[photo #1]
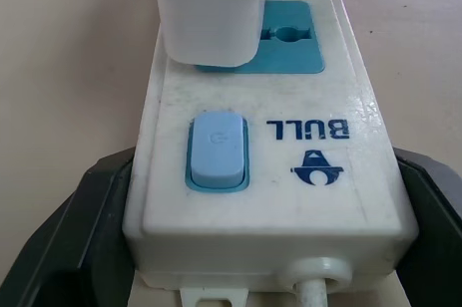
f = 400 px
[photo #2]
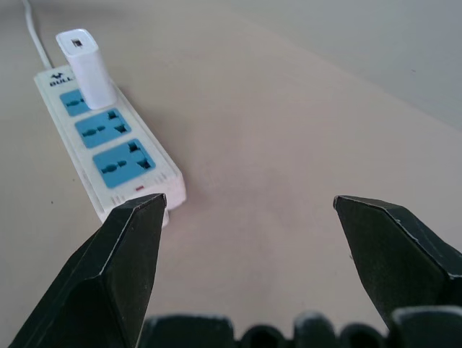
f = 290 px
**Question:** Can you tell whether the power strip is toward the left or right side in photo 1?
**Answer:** right

